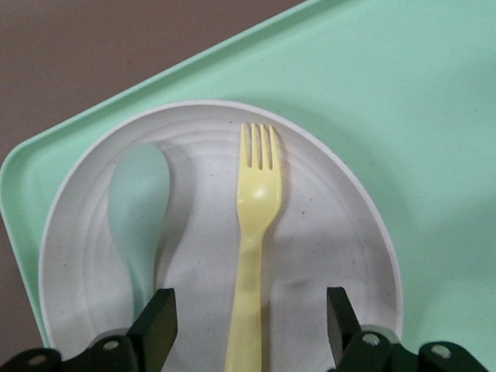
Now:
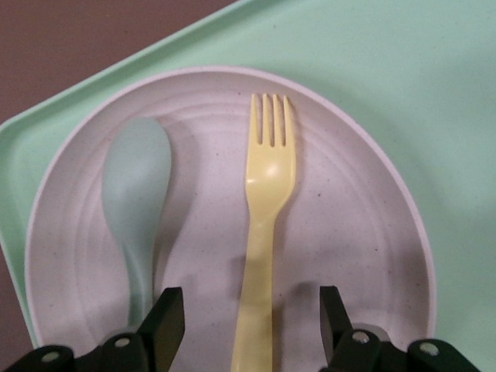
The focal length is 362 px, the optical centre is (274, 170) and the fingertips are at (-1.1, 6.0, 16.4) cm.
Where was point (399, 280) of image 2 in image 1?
[373, 287]
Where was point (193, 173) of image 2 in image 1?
[189, 192]
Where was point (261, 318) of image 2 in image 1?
[252, 322]
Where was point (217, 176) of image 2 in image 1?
[211, 195]
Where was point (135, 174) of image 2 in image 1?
[137, 194]
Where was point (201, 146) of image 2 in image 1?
[197, 168]
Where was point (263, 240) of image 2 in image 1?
[253, 253]
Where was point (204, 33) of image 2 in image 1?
[199, 66]
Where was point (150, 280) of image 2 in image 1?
[151, 289]
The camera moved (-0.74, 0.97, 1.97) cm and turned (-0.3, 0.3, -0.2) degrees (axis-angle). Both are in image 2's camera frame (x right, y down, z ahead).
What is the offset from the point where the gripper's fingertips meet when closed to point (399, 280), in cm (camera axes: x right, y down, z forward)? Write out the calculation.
Match in image 1: (373, 287)
Lens distortion: small
Without the rotation = (373, 287) rotated by (0.3, -0.3, 0.2) degrees = (370, 285)
Shift in x = 370 - 399 = -29 px
Pixels from centre = 370 - 274 = 96 px
Depth = (focal length * move right - pixels from centre * move ahead) / shift = (362 * (-0.74) - 96 * 1.97) / (-29) = (-267.88 - 189.12) / (-29) = -457 / (-29) = 15.8 cm
Right of the camera = (x - centre x) * depth / focal length = (399 - 274) * 15.8 / 362 = 5.5 cm
Down from the camera = (y - centre y) * depth / focal length = (280 - 170) * 15.8 / 362 = 4.8 cm
From the fingertips = (right, down, depth) - fingertips = (5.5, 4.8, 15.8) - (-1.1, 6.0, 16.4) = (6.6, -1.2, -0.6) cm
Between the fingers? no
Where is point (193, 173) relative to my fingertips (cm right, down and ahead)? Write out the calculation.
Match in image 1: (189, 192)
Lens distortion: small
Without the rotation = (189, 192) rotated by (0.3, -0.3, 0.2) degrees = (187, 190)
Shift in y = 190 - 173 = 17 px
Pixels from centre = 190 - 170 = 20 px
Depth = (focal length * move down - pixels from centre * move ahead) / shift = (362 * 0.97 - 20 * 1.97) / 17 = (351.14 - 39.4) / 17 = 311.74 / 17 = 18.3 cm
Right of the camera = (x - centre x) * depth / focal length = (193 - 274) * 18.3 / 362 = -4.1 cm
Down from the camera = (y - centre y) * depth / focal length = (173 - 170) * 18.3 / 362 = 0.2 cm
From the fingertips = (right, down, depth) - fingertips = (-4.1, 0.2, 18.3) - (-1.1, 6.0, 16.4) = (-3.0, -5.8, 1.9) cm
Between the fingers? no
